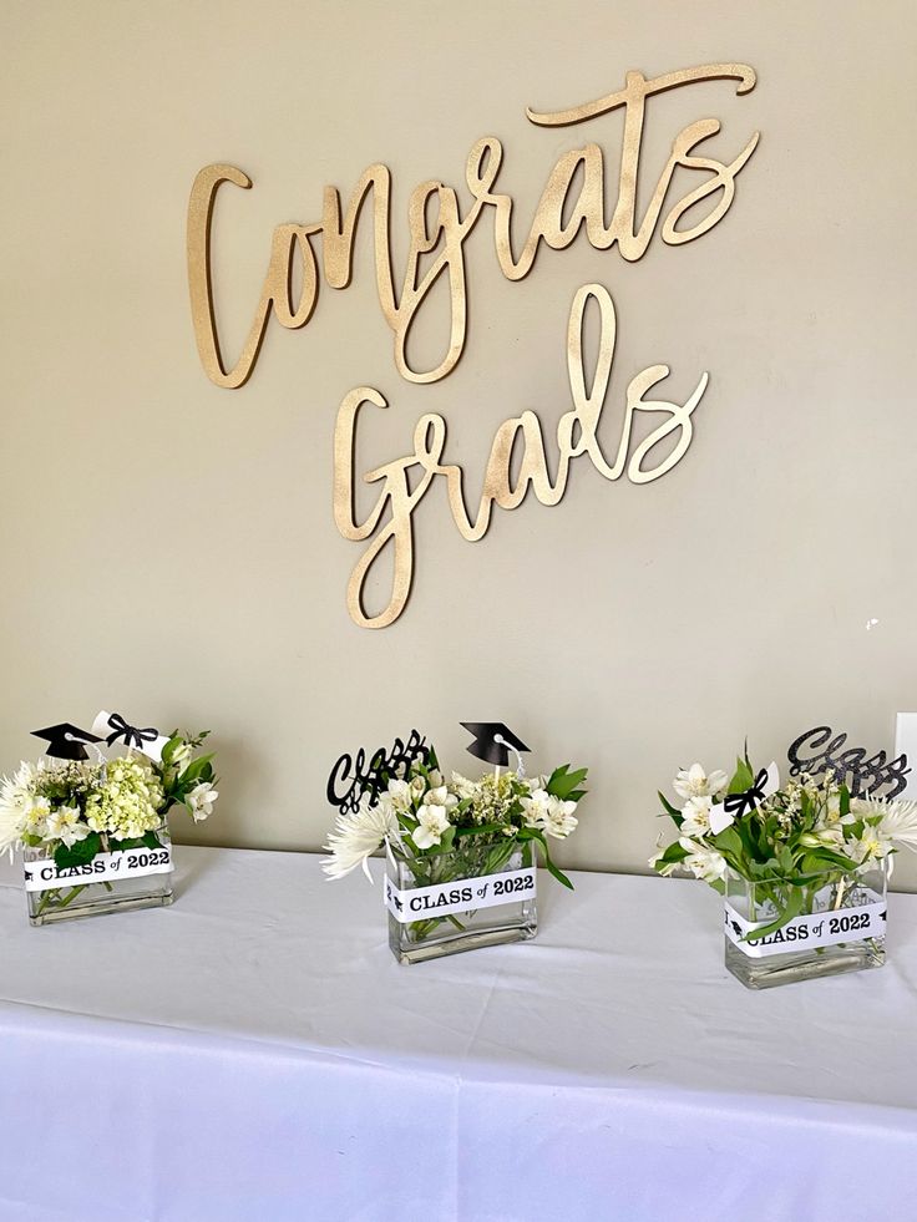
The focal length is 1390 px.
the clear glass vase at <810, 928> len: 0.5ft
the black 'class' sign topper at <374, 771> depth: 4.7ft
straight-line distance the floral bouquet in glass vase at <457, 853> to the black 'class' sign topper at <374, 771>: 0.4ft
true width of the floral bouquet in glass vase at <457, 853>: 0.8ft
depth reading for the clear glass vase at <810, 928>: 4.3ft
